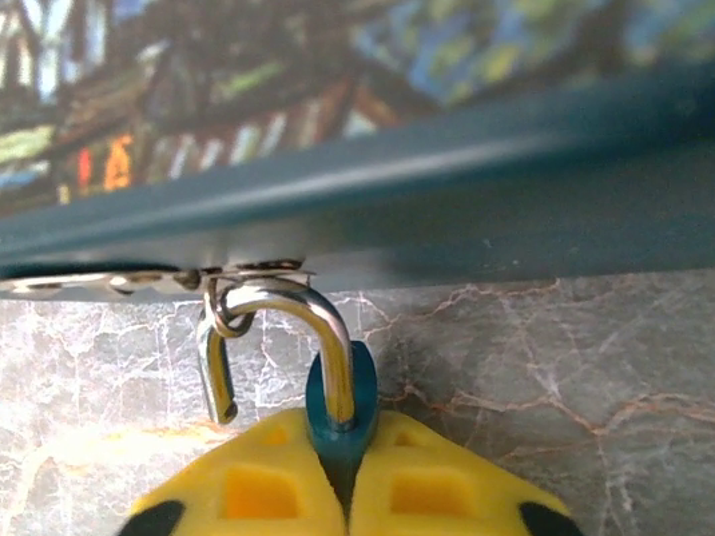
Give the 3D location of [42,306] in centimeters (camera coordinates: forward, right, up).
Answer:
(16.6, -10.2, -1.2)

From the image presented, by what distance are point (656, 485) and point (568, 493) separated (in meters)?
0.013

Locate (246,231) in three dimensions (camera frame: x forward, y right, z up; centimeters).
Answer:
(4.7, -1.0, 0.3)

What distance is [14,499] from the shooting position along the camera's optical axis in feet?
0.533

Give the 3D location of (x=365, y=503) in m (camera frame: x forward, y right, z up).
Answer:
(0.065, 0.001, -0.029)

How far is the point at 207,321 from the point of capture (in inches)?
2.93

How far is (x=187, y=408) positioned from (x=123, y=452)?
0.027 metres

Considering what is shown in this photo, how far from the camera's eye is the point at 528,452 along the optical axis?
0.295 feet

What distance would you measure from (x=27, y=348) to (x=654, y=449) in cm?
17.5

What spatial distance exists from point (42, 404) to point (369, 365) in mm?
127

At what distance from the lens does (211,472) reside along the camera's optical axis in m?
0.072

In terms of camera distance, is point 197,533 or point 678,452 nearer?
point 197,533

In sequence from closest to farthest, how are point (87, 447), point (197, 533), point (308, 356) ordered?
point (197, 533), point (308, 356), point (87, 447)

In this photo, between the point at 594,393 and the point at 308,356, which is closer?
the point at 594,393

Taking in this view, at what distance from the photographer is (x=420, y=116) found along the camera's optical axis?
38 millimetres

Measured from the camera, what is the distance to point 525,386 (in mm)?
91

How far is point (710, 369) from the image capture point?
7.8 centimetres

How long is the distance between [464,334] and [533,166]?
0.213 ft

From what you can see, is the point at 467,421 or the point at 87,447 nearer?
the point at 467,421

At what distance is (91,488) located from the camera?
145 millimetres

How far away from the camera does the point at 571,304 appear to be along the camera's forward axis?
0.089 metres

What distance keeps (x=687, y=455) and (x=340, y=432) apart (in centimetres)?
5.2

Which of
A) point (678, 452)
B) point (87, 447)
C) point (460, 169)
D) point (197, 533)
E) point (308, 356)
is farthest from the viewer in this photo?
point (87, 447)
